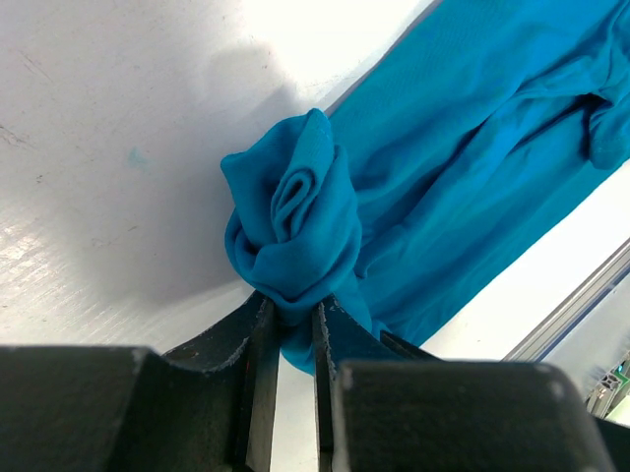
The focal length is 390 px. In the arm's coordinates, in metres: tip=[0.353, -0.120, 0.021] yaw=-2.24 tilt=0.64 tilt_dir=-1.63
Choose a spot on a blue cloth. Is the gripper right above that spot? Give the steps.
Blue cloth: pixel (392, 204)
Going straight down, the gripper lands at: (281, 265)
Error right in the picture ≈ 0.053 m
Error up in the picture ≈ 0.017 m
Picture right, in the arm's axes = (cos(yaw), sin(yaw)) = (cos(-2.24), sin(-2.24)) = (-0.620, -0.784)
Picture up, in the arm's axes = (-sin(yaw), cos(yaw)) = (0.784, -0.620)
Move = error right × picture right + error up × picture up = 0.053 × (-0.620, -0.784) + 0.017 × (0.784, -0.620) = (-0.020, -0.052) m
New position = tip + move = (0.353, -0.120) + (-0.020, -0.052) = (0.333, -0.172) m
Length of the move = √((-0.020)² + (-0.052)²) = 0.056 m
Lined up (within 0.02 m)? 0.056 ≥ 0.02, so no
